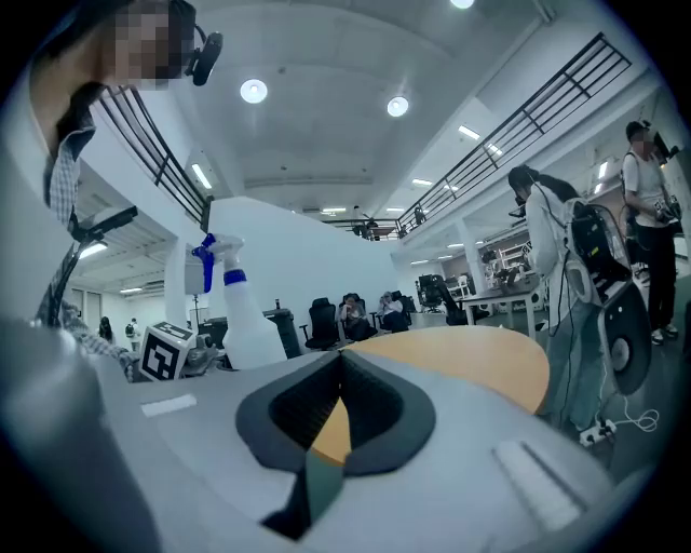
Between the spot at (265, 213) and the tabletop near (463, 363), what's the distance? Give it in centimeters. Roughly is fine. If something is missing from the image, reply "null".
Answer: 322 centimetres
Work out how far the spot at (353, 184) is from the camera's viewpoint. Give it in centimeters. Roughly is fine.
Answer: 501 centimetres
